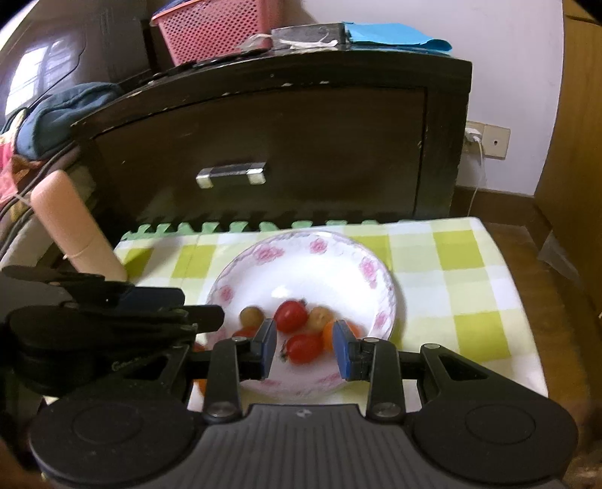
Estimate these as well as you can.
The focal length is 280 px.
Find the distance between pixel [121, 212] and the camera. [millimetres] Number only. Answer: 417
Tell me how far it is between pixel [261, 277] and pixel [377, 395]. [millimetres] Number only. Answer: 255
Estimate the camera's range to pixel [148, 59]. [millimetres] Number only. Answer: 427
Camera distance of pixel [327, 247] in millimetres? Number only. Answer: 309
